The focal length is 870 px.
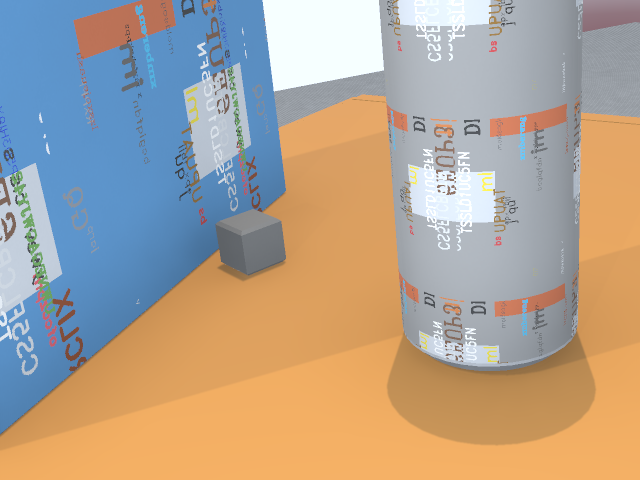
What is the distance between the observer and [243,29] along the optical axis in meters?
0.363

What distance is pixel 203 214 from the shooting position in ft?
1.120

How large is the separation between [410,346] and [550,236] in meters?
0.059

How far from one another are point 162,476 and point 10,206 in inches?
3.41

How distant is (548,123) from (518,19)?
29mm

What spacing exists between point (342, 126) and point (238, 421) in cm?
29.5

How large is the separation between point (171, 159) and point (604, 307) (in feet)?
0.523

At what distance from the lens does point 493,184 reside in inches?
8.80

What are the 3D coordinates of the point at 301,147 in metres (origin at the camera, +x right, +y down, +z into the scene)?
(-0.010, -0.051, 0.477)

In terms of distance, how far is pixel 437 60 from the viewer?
21.5 centimetres

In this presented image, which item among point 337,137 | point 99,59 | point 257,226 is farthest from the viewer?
point 337,137

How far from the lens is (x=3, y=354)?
9.60 inches

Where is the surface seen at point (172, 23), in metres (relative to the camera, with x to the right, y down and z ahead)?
(-0.053, -0.078, 0.313)

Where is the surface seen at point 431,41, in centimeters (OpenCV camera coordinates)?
(2.8, -4.9, 21.4)

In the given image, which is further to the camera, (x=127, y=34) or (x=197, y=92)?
(x=197, y=92)

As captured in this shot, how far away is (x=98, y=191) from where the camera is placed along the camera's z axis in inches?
10.99

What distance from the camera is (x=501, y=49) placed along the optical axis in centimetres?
21.0

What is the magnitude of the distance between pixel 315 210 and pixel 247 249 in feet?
0.225

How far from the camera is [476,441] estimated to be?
22.1 cm

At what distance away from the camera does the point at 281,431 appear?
23.3 cm

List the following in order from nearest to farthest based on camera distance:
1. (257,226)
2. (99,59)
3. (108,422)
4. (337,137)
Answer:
1. (108,422)
2. (99,59)
3. (257,226)
4. (337,137)
